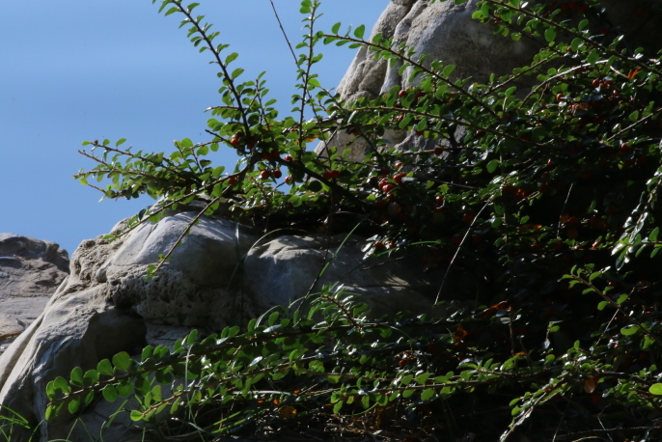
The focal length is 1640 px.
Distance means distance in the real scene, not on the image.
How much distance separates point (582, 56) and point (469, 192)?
719 mm

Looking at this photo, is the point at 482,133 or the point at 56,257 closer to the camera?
the point at 482,133

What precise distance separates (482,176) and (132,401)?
1817 millimetres

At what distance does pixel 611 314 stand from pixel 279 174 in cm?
148

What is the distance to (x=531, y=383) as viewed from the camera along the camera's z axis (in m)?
5.66

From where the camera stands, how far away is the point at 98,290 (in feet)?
26.0

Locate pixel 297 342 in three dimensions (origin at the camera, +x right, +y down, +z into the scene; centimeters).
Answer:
(-11, 39, 535)

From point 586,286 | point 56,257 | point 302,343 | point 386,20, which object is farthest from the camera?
point 56,257

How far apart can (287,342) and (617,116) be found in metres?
1.95

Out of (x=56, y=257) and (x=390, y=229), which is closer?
(x=390, y=229)

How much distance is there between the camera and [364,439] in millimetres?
6287

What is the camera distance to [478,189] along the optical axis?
649 centimetres

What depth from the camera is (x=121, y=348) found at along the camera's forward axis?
7403mm

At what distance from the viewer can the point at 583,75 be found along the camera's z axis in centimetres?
694

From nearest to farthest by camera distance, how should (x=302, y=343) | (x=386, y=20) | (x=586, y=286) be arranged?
(x=302, y=343) → (x=586, y=286) → (x=386, y=20)

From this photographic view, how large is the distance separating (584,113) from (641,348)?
1.55 m

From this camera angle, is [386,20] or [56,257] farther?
[56,257]

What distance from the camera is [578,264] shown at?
663 centimetres

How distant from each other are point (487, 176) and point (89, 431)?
206cm

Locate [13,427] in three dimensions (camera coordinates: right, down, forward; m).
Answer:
(-1.38, 0.89, 7.09)

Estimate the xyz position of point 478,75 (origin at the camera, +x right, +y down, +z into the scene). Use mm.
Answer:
(750, -740, 8393)

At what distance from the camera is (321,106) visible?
671 centimetres

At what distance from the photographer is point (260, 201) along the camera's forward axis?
7.71 metres
